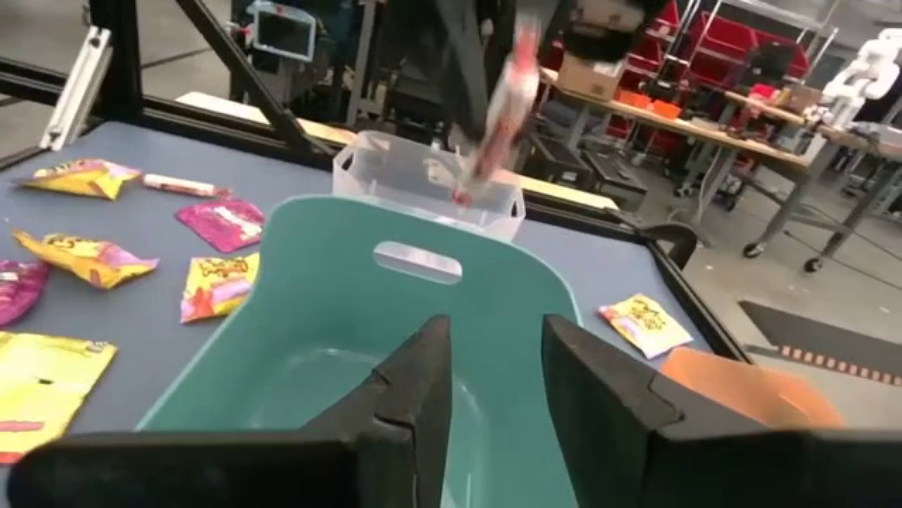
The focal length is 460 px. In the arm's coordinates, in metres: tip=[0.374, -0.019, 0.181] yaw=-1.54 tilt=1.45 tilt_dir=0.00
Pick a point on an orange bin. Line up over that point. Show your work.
Orange bin: at (765, 394)
Going straight down, the gripper lands: below the image
Gap right in the image ≈ 0.280 m
Gap up in the image ≈ 0.181 m
Image right, in the arm's axes = (cos(yaw), sin(yaw)) = (cos(-1.54), sin(-1.54)) = (0.031, -1.000)
Image up, in the arm's axes = (-sin(yaw), cos(yaw)) = (1.000, 0.031)
Move = gap right × image right + gap up × image up = 0.280 × (0.031, -1.000) + 0.181 × (1.000, 0.031) = (0.190, -0.274) m
Target = tip + move = (0.374, -0.019) + (0.190, -0.274) = (0.564, -0.293) m
Distance to move = √(0.190² + (-0.274)²) = 0.333 m
Lined up to begin with (within 0.02 m)? 0.333 ≥ 0.02, so no
